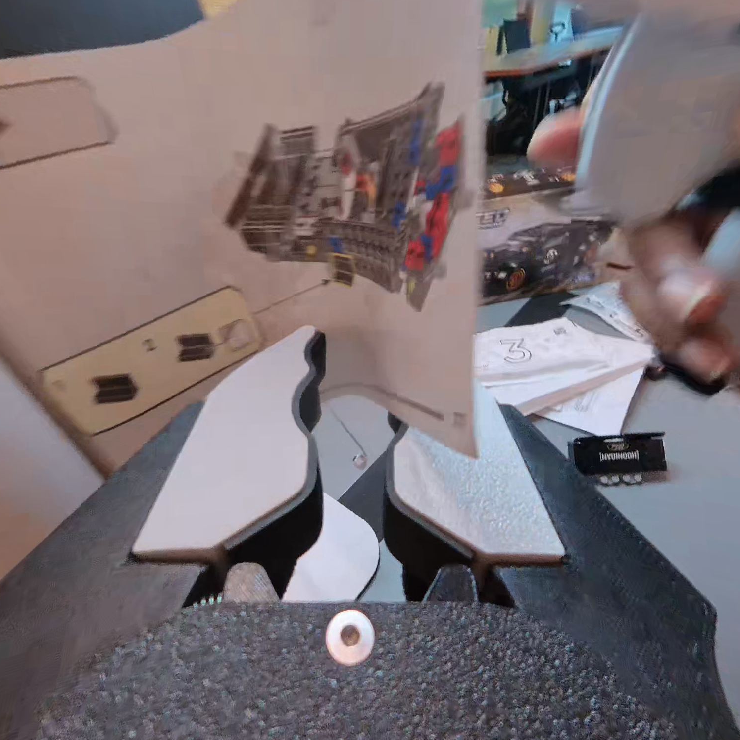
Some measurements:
What is the distance between the camera and the spot at (567, 66)?
A: 219.5 cm
B: 439.4 cm
C: 310.5 cm
D: 621.8 cm
=> C: 310.5 cm
camera to the spot at (38, 313) distance pls
A: 11.0 cm
B: 1.2 cm
C: 2.5 cm
D: 5.2 cm
=> A: 11.0 cm
From the camera, how far is the spot at (177, 375)?
A: 4.2 cm
B: 13.8 cm
C: 7.6 cm
=> B: 13.8 cm
At what distance from the camera does the spot at (293, 247) appear?
A: 12.4 cm
B: 5.8 cm
C: 26.2 cm
D: 55.6 cm
=> A: 12.4 cm
Which lies at the greater depth: the spot at (370, 343) or the spot at (551, 383)?
A: the spot at (370, 343)
B: the spot at (551, 383)
=> B: the spot at (551, 383)
